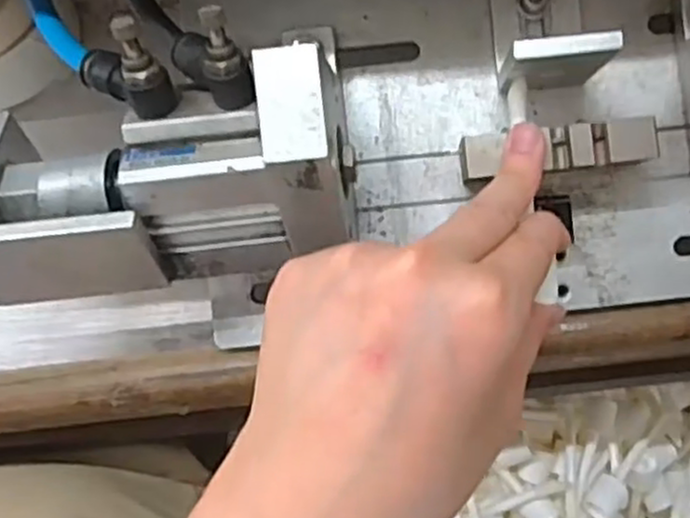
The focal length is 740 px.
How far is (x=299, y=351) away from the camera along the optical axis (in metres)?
0.200

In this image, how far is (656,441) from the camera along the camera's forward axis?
1.496ft

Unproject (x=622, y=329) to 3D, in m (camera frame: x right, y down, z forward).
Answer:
(0.114, 0.028, 0.294)

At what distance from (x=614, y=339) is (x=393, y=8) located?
6.37 inches

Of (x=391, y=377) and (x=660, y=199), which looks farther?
(x=660, y=199)

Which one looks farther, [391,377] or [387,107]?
[387,107]

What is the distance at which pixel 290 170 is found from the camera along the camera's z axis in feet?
0.776

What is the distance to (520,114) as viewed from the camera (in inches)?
10.16

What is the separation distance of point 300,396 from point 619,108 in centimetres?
17.7

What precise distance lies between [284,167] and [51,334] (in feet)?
0.518

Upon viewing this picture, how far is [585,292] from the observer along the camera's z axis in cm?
29.0

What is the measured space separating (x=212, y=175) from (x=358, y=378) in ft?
0.290

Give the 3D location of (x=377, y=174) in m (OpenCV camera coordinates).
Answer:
(0.015, -0.034, 0.297)

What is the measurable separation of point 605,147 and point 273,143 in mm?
118

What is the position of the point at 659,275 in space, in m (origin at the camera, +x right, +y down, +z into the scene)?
(0.128, 0.006, 0.287)

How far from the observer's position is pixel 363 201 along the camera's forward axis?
11.74 inches

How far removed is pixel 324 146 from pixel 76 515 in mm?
235

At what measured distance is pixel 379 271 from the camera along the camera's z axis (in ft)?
0.623

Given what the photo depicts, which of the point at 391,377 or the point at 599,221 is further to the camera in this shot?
the point at 599,221

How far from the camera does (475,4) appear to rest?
0.936 feet

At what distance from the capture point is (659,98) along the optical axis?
0.923 ft
